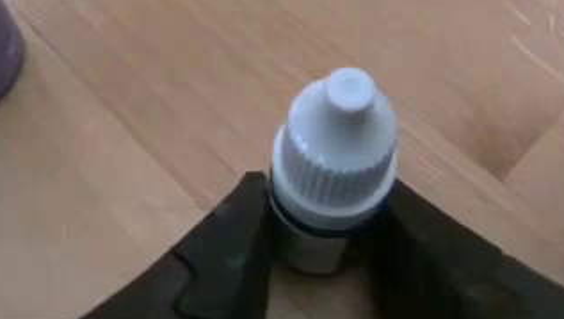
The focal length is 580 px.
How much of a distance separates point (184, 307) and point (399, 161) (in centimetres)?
7.4

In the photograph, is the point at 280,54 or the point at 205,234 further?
the point at 280,54

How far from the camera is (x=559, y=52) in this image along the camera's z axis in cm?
13.8

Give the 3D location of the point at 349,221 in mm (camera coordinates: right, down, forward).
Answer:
(10, 9, 88)

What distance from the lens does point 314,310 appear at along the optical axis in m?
0.109

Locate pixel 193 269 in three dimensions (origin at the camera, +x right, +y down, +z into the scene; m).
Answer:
(-0.010, 0.013, 0.067)

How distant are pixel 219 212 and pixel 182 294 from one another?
0.068 ft

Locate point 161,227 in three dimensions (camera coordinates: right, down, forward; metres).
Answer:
(-0.024, 0.013, 0.115)

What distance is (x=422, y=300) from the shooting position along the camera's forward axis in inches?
3.39

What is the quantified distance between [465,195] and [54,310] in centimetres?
8.3

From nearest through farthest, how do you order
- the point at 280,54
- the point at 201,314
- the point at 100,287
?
1. the point at 201,314
2. the point at 100,287
3. the point at 280,54

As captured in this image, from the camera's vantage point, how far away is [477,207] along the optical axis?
0.392ft

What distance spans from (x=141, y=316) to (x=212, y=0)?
0.324 feet

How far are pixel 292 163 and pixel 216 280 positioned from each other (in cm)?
2.4

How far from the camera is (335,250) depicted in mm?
98

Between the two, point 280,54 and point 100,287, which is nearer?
point 100,287

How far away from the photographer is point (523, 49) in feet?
0.454

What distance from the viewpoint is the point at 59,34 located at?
0.437 feet

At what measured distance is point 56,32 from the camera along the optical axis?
0.133 metres

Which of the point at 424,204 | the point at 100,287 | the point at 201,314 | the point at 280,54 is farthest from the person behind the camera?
the point at 280,54

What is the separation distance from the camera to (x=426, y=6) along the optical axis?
14.3 cm

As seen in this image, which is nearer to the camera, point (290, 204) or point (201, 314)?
point (201, 314)
